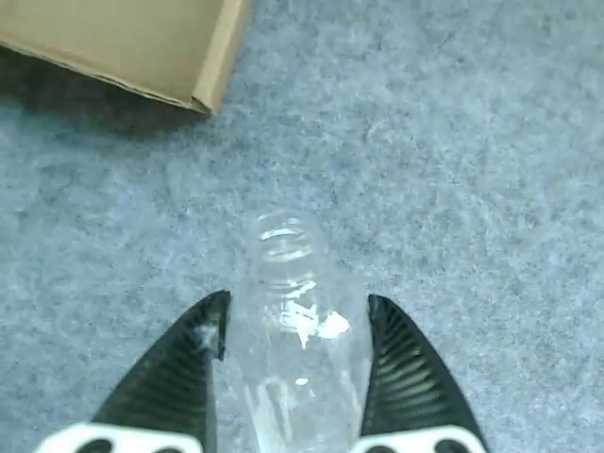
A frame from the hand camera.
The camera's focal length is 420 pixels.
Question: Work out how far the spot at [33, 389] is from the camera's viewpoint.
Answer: About 18.9 cm.

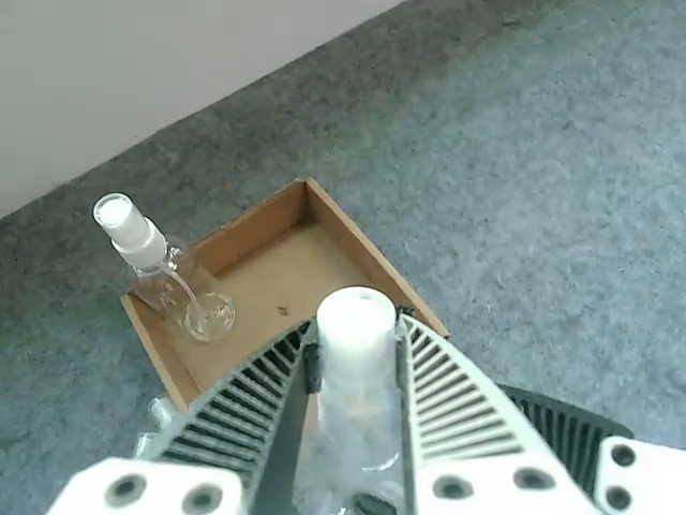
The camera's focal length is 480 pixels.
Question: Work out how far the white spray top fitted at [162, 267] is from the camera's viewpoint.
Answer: About 26.2 cm.

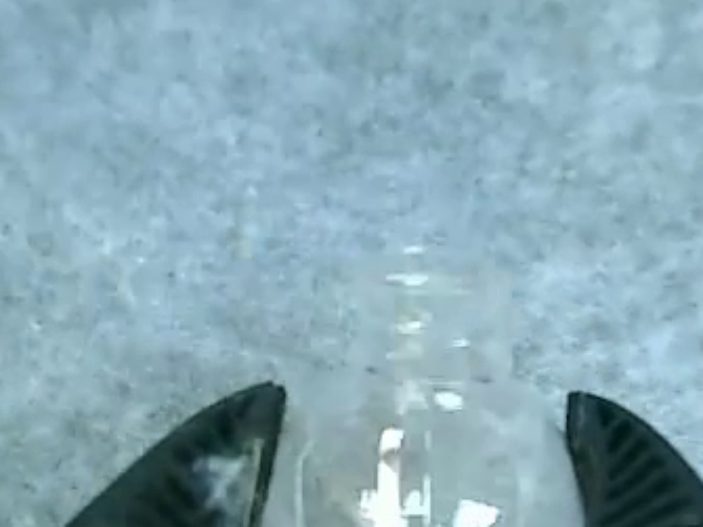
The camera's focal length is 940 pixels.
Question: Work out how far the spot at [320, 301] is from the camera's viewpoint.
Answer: About 15.0 cm.

